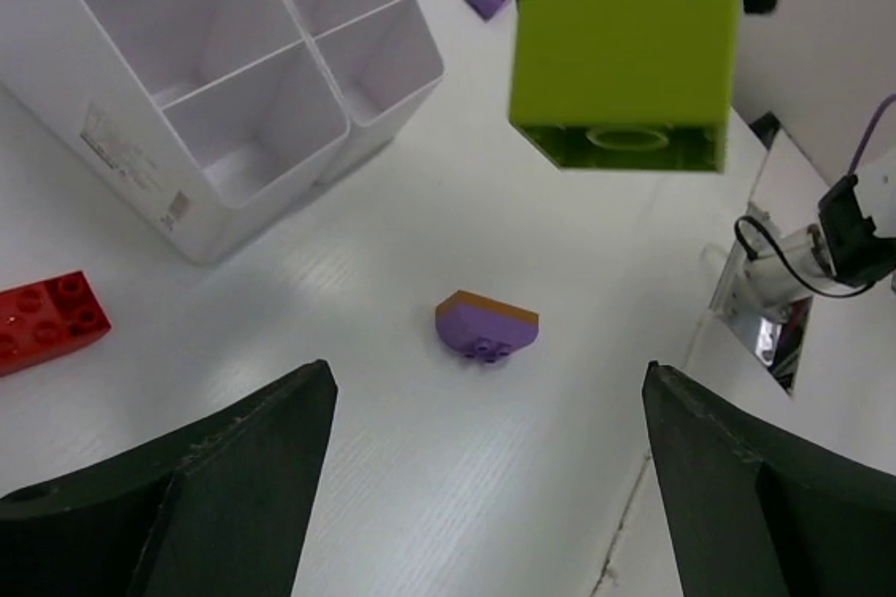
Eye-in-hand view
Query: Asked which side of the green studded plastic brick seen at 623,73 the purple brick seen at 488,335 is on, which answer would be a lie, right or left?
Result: Right.
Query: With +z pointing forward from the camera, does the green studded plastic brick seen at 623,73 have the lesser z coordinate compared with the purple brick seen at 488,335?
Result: Yes.
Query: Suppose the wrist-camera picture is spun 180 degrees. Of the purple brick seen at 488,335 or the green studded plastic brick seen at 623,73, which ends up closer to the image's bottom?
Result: The green studded plastic brick.
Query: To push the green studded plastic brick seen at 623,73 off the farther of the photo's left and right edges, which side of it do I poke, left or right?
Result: Right.
